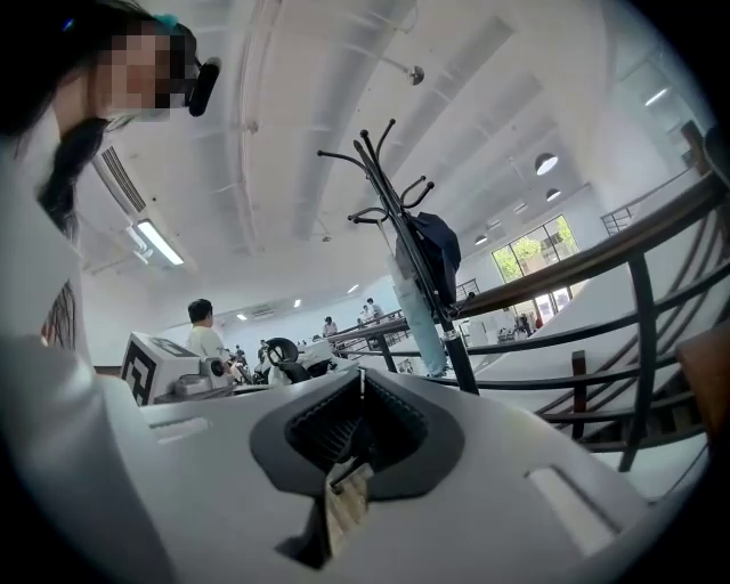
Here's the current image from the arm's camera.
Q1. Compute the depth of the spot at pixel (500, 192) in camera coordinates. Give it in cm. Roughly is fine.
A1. 371 centimetres

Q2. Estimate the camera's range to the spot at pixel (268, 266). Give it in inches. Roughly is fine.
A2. 144 inches

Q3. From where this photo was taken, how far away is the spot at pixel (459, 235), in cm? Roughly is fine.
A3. 569 centimetres

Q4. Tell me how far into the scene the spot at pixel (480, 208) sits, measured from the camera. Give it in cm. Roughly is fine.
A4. 440 centimetres

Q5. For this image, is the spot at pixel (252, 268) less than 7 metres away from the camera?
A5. yes

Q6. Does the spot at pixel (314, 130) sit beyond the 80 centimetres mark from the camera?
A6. yes

